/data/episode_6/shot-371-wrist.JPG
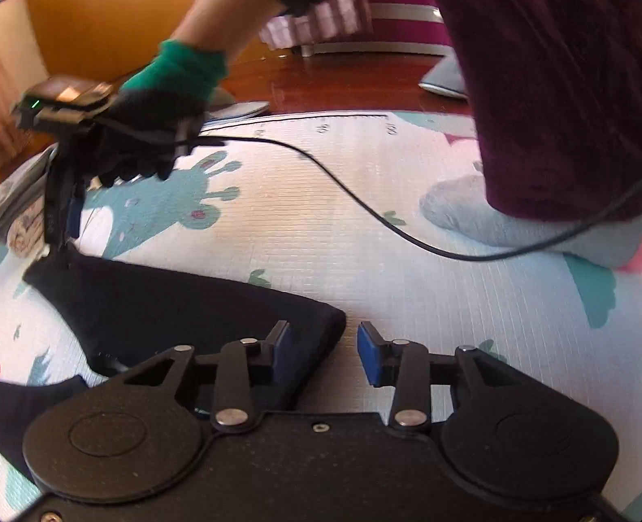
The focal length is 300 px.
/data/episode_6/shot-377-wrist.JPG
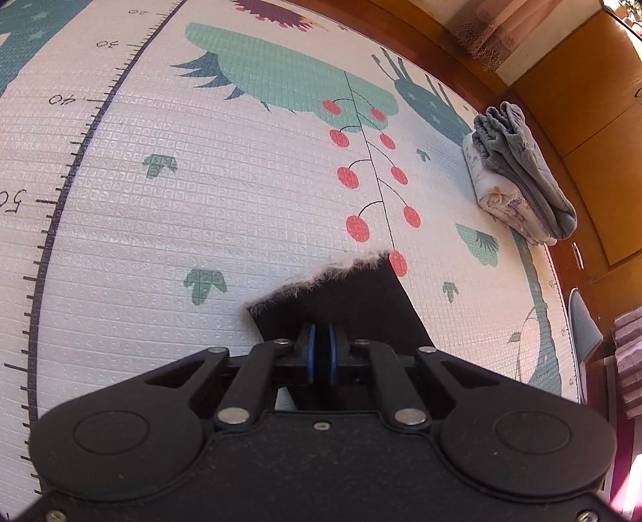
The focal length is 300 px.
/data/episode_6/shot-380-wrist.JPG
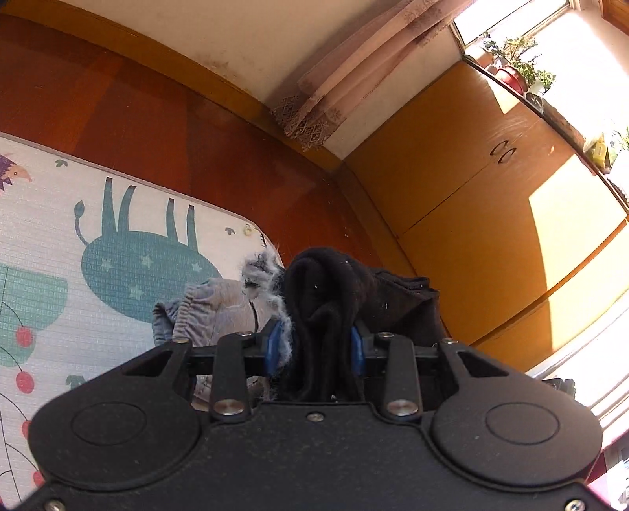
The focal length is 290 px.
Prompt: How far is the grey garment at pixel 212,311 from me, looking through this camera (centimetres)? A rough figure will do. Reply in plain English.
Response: Close to 29 centimeters.

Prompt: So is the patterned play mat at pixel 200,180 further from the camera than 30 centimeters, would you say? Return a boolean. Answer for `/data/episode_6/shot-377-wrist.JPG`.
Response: false

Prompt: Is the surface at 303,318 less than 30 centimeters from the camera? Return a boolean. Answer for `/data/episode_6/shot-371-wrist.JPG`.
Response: true

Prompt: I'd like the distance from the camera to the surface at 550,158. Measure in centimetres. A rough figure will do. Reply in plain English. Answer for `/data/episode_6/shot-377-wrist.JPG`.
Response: Close to 105 centimeters.

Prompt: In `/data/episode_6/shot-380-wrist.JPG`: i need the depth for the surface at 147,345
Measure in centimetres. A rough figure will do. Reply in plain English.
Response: Looks like 32 centimeters.

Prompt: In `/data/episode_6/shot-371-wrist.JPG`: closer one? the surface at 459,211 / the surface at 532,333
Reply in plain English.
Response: Pretty sure it's the surface at 532,333.

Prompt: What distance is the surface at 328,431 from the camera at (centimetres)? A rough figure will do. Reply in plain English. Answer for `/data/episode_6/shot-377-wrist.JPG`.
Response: Maybe 6 centimeters.

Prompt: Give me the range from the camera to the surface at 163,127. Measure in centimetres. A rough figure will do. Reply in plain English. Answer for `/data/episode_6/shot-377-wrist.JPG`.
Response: About 19 centimeters.

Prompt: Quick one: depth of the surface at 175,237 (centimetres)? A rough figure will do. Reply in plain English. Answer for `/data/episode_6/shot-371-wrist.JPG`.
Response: It's 31 centimeters away.

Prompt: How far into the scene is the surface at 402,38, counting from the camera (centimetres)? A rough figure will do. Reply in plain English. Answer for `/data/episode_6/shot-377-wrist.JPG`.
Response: 71 centimeters.

